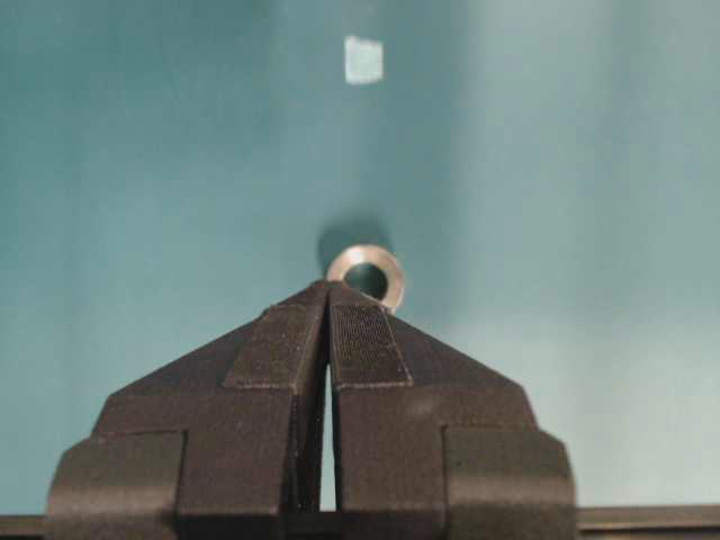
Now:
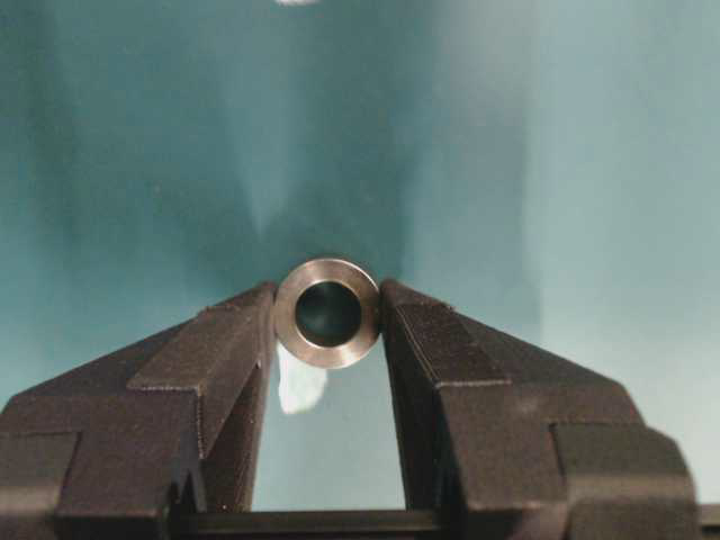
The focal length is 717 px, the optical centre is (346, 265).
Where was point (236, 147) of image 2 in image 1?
[302, 166]
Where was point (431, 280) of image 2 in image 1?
[438, 268]
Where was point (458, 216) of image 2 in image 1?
[459, 222]
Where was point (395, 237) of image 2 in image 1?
[413, 236]
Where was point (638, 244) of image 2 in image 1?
[588, 248]
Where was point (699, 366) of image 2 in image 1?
[630, 338]
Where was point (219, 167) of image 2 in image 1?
[289, 180]
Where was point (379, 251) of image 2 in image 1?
[401, 245]
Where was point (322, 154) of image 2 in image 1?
[363, 174]
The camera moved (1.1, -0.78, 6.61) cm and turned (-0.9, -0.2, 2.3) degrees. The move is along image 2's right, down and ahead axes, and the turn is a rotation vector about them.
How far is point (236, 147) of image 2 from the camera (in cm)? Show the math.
Same point in image 1: (302, 166)
Lens distortion: small
With the camera's turn undone = (302, 166) rotated by (0.9, 0.2, -2.3) degrees = (300, 156)
Shift in x = 300 - 236 = 64 px
Pixels from centre = 300 - 346 = -46 px
Depth = (focal length * move right - pixels from centre * move ahead) / shift = (717 * 1.1 - (-46) * 6.61) / 64 = (788.7 - (-304.06)) / 64 = 1092.76 / 64 = 17.1 cm
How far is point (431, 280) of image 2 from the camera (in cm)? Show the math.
Same point in image 1: (438, 268)
Lens distortion: small
With the camera's turn undone = (438, 268) rotated by (0.9, 0.2, -2.3) degrees = (440, 253)
Shift in y = 253 - 280 = -27 px
Pixels from centre = 253 - 265 = -12 px
Depth = (focal length * move down - pixels from centre * move ahead) / shift = (717 * (-0.78) - (-12) * 6.61) / (-27) = (-559.26 - (-79.32)) / (-27) = -479.94 / (-27) = 17.8 cm
